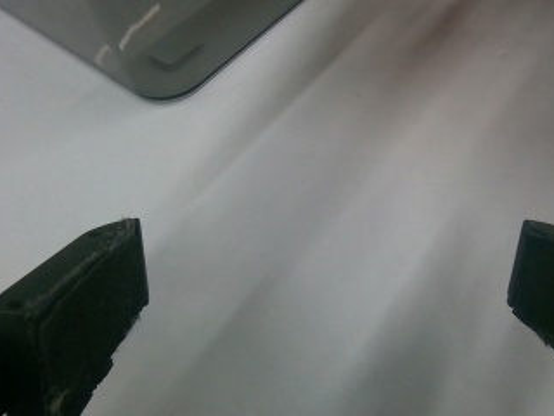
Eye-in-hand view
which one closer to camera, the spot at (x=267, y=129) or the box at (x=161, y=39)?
The spot at (x=267, y=129)
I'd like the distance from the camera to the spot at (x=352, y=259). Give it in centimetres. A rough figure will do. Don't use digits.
Thirteen centimetres
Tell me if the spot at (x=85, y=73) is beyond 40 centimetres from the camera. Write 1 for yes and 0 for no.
0
